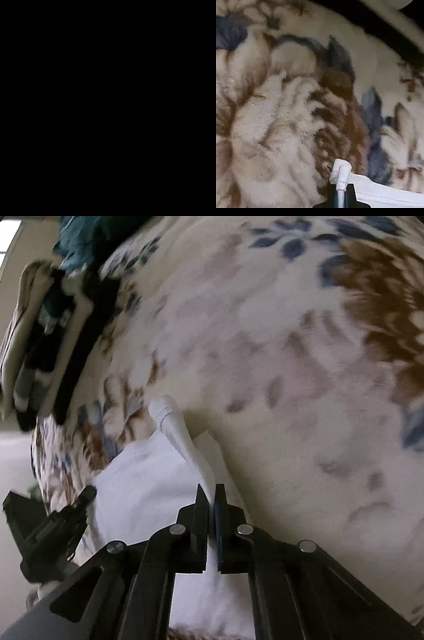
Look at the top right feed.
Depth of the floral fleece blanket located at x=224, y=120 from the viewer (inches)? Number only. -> 3.7
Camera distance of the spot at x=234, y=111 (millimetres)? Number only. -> 102
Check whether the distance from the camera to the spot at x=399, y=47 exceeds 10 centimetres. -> yes
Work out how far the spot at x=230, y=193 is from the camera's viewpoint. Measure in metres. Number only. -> 0.082
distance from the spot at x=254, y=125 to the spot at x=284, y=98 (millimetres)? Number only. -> 30
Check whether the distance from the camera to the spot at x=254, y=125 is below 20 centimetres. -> yes
